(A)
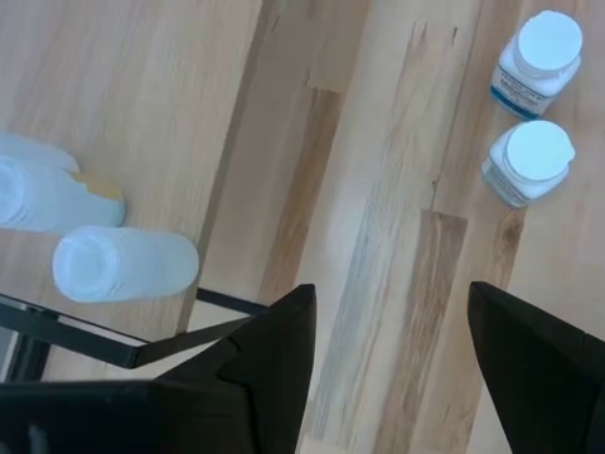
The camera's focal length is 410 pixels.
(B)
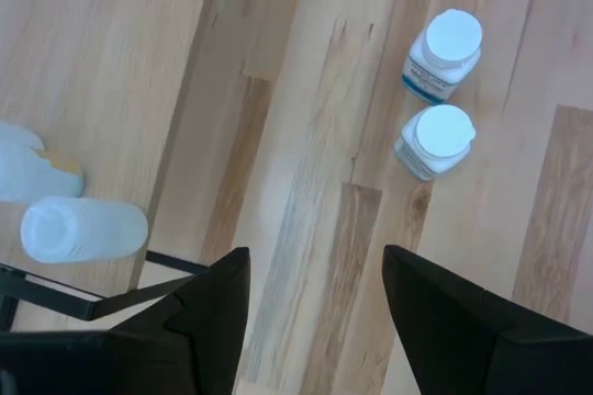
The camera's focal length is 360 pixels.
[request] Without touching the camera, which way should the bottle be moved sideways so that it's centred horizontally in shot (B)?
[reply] left
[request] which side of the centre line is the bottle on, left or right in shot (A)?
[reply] right
